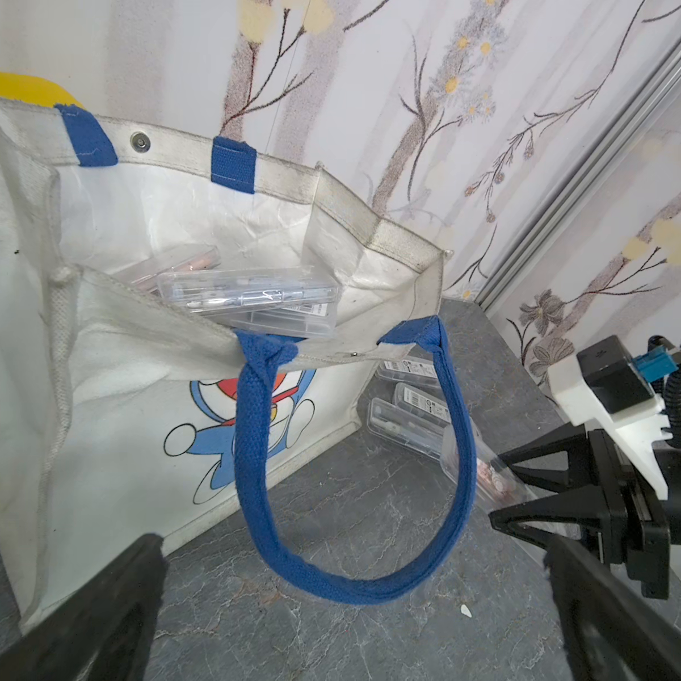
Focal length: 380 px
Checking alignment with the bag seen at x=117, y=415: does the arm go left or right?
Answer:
Left
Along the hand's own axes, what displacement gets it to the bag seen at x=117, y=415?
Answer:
Left: 12.5 cm, down: 3.7 cm and forward: 9.9 cm
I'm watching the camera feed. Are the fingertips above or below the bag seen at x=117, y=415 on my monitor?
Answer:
Below
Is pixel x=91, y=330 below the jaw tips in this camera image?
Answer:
No
